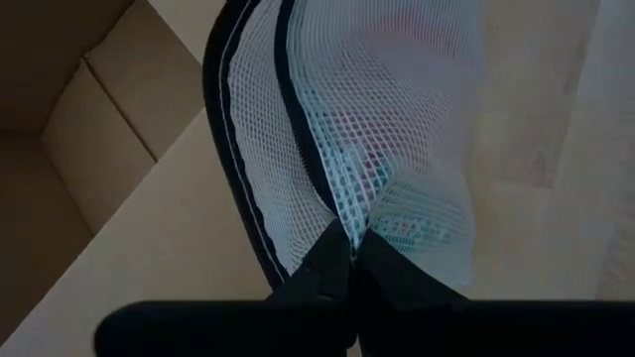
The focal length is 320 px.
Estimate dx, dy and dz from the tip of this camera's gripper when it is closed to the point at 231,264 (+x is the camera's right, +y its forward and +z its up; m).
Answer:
(-0.058, 0.066, -0.026)

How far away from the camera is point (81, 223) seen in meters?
0.369

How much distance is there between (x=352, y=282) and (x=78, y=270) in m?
0.201

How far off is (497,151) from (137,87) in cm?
40.9

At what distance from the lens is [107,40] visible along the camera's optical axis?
0.418 metres

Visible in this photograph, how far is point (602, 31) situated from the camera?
246mm

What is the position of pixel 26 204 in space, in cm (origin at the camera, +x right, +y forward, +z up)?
(-31.7, 34.3, -2.5)

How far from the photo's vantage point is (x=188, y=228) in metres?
0.182

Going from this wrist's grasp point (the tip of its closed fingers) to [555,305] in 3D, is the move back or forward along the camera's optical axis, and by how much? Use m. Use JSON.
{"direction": "back", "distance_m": 0.074}

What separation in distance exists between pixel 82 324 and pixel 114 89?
317 mm

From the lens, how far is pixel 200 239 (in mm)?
180

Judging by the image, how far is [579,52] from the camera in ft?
0.823

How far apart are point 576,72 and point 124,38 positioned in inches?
19.39

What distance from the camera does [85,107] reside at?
0.406m

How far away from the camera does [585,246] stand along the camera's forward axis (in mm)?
241

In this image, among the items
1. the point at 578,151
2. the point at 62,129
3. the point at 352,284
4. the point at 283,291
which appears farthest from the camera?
the point at 62,129

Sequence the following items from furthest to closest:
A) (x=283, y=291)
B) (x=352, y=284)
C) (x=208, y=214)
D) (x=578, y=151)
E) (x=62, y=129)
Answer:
1. (x=62, y=129)
2. (x=578, y=151)
3. (x=208, y=214)
4. (x=352, y=284)
5. (x=283, y=291)

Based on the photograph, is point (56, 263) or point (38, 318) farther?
point (56, 263)

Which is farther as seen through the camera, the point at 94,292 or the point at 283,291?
the point at 94,292

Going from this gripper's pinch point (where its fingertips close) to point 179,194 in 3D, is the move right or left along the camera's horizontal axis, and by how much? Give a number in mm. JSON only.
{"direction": "left", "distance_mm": 91}

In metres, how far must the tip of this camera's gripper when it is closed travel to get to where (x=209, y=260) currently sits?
0.103

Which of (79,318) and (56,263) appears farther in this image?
(56,263)

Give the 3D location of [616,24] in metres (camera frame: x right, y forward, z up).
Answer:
(0.226, 0.243, 0.120)

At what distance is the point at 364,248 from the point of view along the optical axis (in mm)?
84

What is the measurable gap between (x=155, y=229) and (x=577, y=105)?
0.317 metres

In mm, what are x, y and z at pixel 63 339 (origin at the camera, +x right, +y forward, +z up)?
(-160, 198, -99)

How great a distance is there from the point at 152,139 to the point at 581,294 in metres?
0.444
